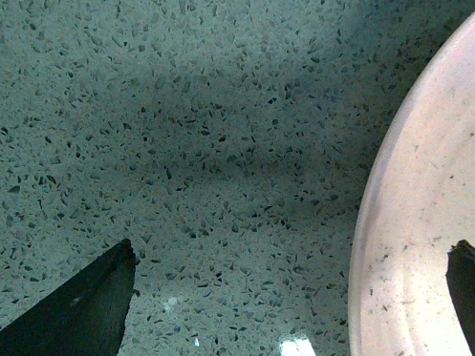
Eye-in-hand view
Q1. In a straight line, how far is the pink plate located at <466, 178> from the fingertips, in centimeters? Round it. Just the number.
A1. 8

